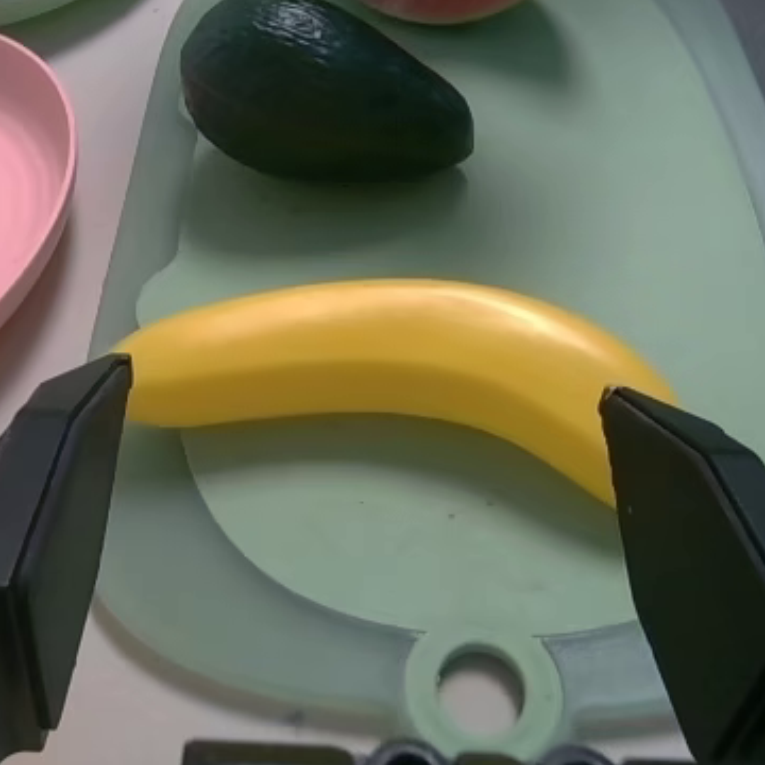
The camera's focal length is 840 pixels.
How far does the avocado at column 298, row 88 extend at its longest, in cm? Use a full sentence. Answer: Judging from the image, the avocado at column 298, row 88 is about 8.4 centimetres long.
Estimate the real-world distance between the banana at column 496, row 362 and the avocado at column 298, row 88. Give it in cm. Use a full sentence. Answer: The direct distance between the banana at column 496, row 362 and the avocado at column 298, row 88 works out to 10.3 centimetres.
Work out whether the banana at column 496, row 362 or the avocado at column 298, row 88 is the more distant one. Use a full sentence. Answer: Of the pair the banana at column 496, row 362 and the avocado at column 298, row 88, the one farther out is the avocado.
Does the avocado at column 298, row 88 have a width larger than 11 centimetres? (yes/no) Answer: No.
